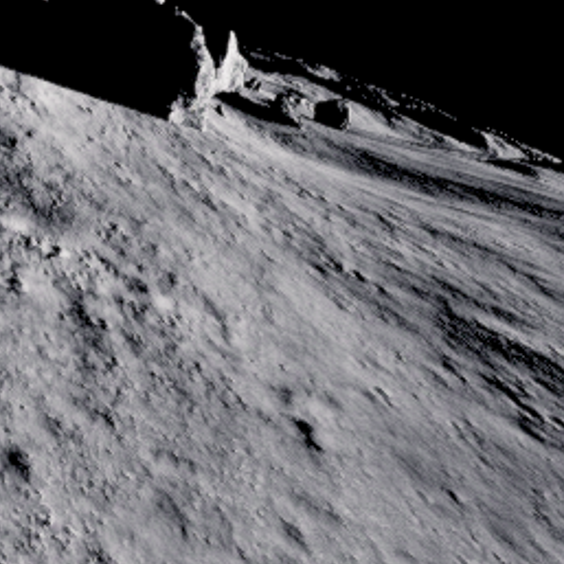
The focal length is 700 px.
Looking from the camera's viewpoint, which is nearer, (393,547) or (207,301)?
(393,547)

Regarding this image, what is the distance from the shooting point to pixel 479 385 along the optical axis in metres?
20.4

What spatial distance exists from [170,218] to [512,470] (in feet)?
42.6

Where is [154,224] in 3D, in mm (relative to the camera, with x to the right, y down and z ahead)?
(-4176, -1892, 22277)

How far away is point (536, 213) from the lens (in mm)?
71781

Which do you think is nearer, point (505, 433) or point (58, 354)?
point (58, 354)

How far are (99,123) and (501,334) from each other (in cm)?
1881

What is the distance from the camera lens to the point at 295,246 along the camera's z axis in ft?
86.8

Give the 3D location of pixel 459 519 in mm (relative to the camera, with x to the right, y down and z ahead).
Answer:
(3152, 4256, 13598)

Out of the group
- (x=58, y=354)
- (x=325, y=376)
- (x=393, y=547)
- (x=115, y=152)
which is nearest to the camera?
(x=393, y=547)

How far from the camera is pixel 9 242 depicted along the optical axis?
655 inches

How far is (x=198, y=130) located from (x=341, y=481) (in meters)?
30.9

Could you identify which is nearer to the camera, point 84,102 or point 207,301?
point 207,301

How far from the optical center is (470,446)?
16629 mm

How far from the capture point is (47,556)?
872cm

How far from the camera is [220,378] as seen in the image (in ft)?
49.2

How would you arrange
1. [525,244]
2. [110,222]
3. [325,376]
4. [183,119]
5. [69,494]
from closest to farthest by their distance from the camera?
[69,494]
[325,376]
[110,222]
[183,119]
[525,244]

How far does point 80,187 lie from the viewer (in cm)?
2252

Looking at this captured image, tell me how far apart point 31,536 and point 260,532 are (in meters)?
3.51

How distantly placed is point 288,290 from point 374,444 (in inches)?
299

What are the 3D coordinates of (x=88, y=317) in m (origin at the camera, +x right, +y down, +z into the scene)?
(-4.23, 0.73, 14.95)

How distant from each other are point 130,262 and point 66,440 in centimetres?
848

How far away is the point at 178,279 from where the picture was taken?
19119 millimetres
